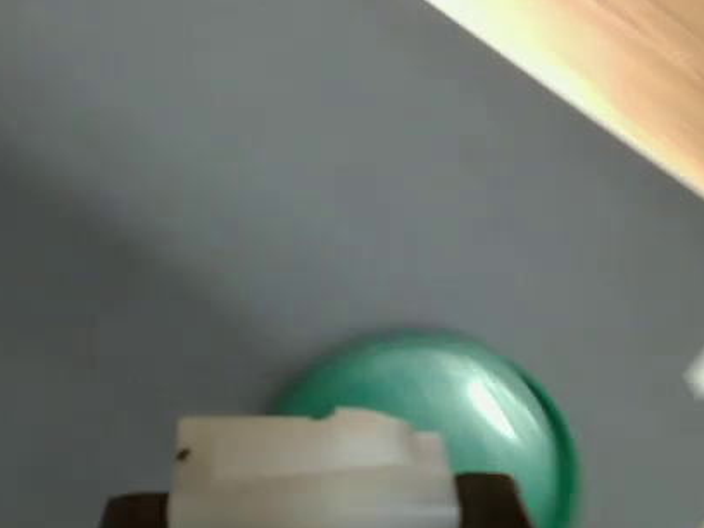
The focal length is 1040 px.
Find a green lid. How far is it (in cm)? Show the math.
Location: (440, 382)
Edges: (332, 355), (577, 478)
Size in pixels = √((577 - 332)² + (478 - 355)²) = 274 px
Physical size ≈ 7.7 cm
Distance = focal length × physical size / size in pixels = 1040 × 7.7 / 274 = 29.2 cm
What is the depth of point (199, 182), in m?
0.27
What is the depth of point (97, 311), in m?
0.27
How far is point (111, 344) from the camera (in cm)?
27.6
